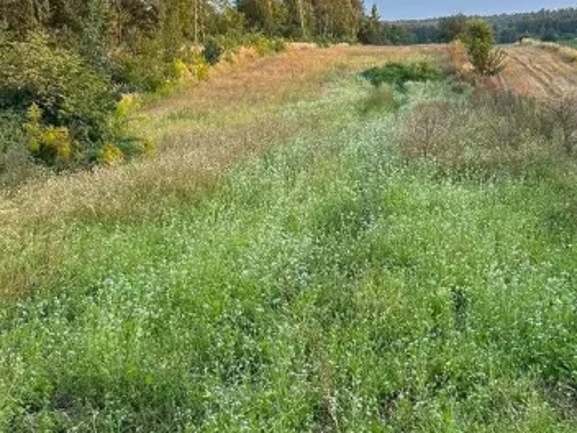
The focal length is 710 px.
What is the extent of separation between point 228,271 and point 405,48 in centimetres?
5939

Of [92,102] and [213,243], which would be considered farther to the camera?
[92,102]

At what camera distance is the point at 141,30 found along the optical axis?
27790 mm

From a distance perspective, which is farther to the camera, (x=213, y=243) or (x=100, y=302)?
(x=213, y=243)

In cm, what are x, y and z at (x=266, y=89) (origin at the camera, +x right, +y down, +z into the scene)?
(-80, -467, 2629)

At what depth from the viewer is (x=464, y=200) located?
7.78 m

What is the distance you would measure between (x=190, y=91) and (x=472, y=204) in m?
20.6

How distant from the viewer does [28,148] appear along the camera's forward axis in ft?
37.5

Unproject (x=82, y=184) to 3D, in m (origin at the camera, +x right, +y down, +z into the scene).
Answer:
(-2.62, -0.41, 9.20)

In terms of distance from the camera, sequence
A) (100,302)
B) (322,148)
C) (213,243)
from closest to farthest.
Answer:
1. (100,302)
2. (213,243)
3. (322,148)

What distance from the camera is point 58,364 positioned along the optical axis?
4439mm

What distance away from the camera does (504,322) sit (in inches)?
189

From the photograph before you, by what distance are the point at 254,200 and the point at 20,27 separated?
41.8 ft

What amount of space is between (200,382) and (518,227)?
4.01 m

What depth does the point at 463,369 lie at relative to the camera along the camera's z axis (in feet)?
13.9

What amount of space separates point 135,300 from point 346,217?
2.87 m

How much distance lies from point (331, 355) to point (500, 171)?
19.7ft

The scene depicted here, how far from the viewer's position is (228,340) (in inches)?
188

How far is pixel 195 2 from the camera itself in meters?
42.6

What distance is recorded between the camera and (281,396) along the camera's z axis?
13.2 ft

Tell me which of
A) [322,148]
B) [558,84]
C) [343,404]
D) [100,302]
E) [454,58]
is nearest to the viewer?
[343,404]

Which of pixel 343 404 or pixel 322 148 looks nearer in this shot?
pixel 343 404

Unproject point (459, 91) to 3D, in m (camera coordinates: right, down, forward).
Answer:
(5.83, -4.26, 24.05)
